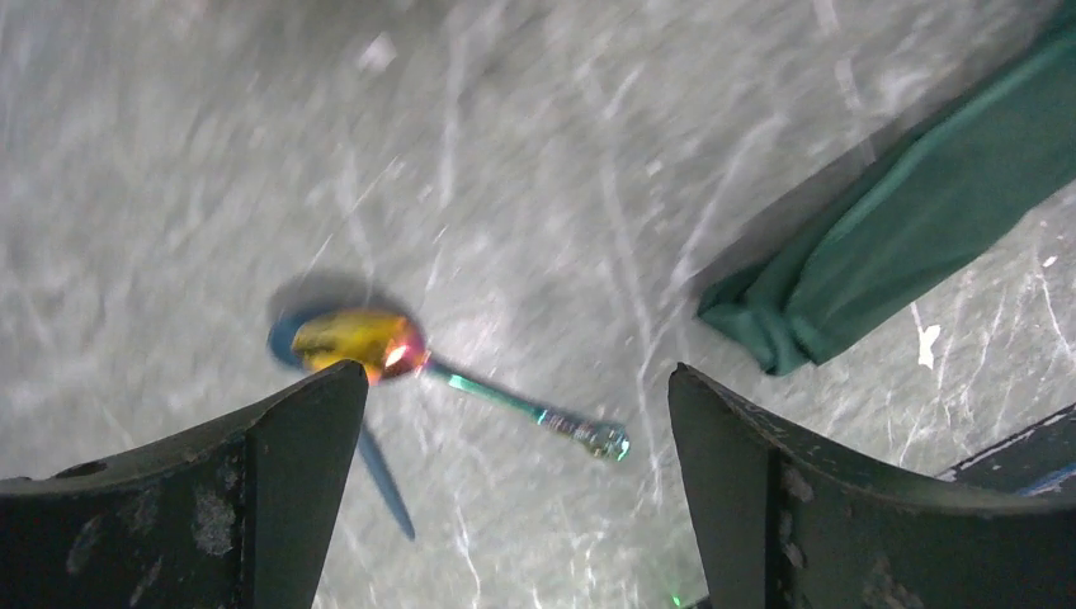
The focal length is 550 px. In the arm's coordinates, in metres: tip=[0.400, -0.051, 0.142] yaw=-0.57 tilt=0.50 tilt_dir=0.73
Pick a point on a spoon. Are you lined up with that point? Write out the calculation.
Spoon: pixel (371, 336)
Going straight down, the gripper lands at: (487, 236)
Offset right in the picture ~ -0.056 m
Offset up in the picture ~ -0.040 m
Picture right, in the arm's axes = (cos(yaw), sin(yaw)) = (cos(-0.57), sin(-0.57)) = (0.842, -0.540)
Picture up, in the arm's axes = (-sin(yaw), cos(yaw)) = (0.540, 0.842)
Move = offset right * picture right + offset up * picture up = -0.056 * (0.842, -0.540) + (-0.040) * (0.540, 0.842) = (-0.069, -0.003) m
Target = tip + move = (0.400, -0.051) + (-0.069, -0.003) = (0.331, -0.054) m
Length of the move = sqrt((-0.069)**2 + (-0.003)**2) = 0.069 m
Lined up (within 0.02 m)? 0.069 >= 0.02, so no
